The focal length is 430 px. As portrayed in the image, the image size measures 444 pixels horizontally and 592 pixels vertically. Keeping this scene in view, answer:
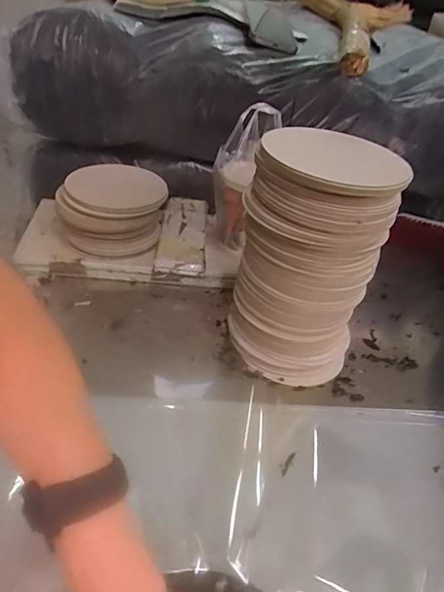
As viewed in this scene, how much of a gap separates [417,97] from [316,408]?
45.9cm

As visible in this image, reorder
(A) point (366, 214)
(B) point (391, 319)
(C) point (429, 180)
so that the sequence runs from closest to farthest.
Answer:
(A) point (366, 214) < (B) point (391, 319) < (C) point (429, 180)

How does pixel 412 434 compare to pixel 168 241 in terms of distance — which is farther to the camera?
pixel 168 241

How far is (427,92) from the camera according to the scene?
1.996 feet

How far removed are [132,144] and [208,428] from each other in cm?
49.1

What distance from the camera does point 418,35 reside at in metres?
0.717

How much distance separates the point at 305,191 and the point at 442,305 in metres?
0.404

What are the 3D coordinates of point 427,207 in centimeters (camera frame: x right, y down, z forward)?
(37.7, -16.2, 78.1)

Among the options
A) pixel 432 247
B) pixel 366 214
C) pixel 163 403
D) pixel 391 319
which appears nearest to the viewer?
pixel 366 214

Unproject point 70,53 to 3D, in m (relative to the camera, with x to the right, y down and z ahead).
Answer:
(-0.219, -0.352, 0.618)

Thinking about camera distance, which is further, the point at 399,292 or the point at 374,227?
the point at 399,292

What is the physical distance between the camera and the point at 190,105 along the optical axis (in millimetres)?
635

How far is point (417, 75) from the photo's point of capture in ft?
2.028

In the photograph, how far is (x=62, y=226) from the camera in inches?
25.91

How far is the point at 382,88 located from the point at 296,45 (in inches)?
7.94

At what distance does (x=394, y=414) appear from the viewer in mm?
494

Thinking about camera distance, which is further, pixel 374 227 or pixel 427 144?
pixel 427 144

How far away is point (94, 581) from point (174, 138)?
62.3cm

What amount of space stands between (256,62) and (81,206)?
1.040ft

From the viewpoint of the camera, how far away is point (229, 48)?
2.056ft

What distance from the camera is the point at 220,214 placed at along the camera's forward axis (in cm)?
67.5

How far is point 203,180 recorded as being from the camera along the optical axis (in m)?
0.801

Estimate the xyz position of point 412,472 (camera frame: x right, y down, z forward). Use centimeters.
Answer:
(19.6, 18.2, 43.9)
